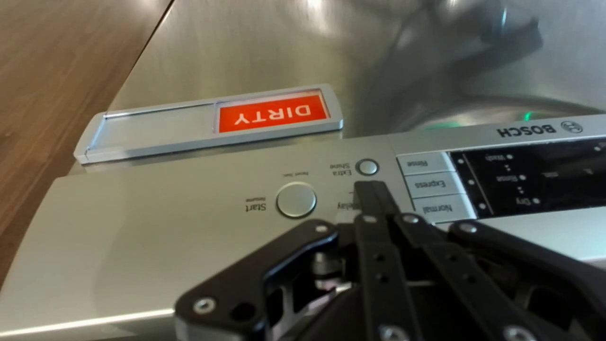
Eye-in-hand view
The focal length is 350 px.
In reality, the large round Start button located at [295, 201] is 0.8 inches wide.
